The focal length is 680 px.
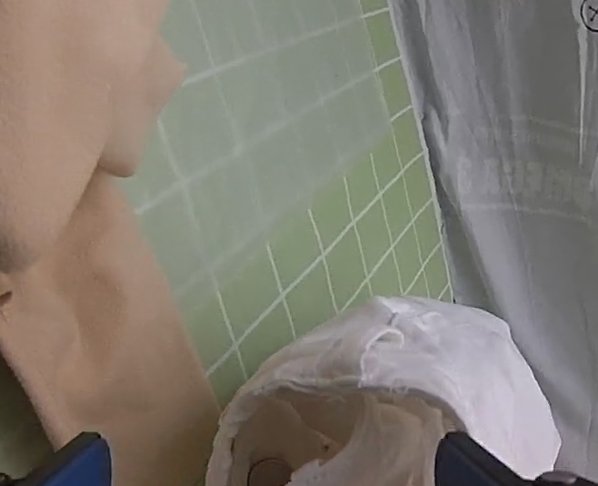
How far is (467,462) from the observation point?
0.405ft

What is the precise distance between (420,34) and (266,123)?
218mm

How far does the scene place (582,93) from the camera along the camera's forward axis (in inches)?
18.99

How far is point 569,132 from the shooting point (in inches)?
19.73

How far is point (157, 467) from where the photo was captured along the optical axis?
0.25 m

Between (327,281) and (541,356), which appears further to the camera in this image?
(541,356)

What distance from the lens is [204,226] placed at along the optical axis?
0.30m

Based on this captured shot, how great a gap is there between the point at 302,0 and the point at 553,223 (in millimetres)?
287

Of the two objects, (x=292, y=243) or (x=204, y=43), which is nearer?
(x=204, y=43)

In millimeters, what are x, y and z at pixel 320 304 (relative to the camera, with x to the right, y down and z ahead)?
(12, 35, 382)

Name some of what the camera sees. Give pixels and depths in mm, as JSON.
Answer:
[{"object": "mat", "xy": [274, 134], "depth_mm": 354}]

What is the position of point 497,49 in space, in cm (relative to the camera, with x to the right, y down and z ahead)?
(15.4, -15.1, 49.6)

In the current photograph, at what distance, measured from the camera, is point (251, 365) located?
1.054ft

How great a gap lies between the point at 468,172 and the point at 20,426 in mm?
430

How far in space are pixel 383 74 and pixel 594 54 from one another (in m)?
0.16

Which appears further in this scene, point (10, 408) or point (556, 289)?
point (556, 289)

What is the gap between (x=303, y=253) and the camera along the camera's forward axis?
1.222 ft

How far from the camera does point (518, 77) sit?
50.0 centimetres
